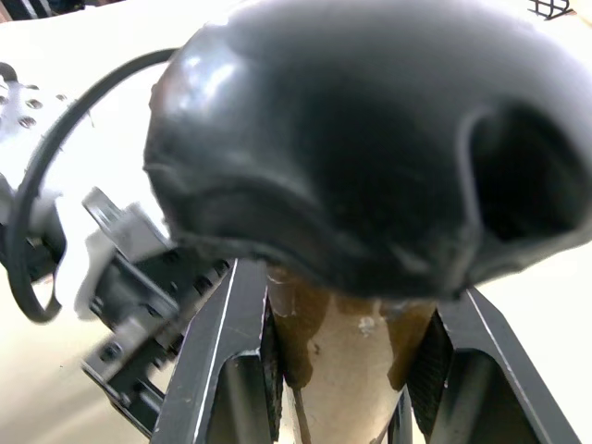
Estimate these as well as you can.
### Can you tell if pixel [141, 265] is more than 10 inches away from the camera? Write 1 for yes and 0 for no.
0

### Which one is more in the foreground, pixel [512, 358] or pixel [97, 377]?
pixel [512, 358]

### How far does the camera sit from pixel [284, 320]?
about 2.4 inches

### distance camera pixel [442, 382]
about 2.4 inches

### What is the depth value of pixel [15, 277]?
about 5.0 inches

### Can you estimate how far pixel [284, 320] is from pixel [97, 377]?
about 3.6 inches

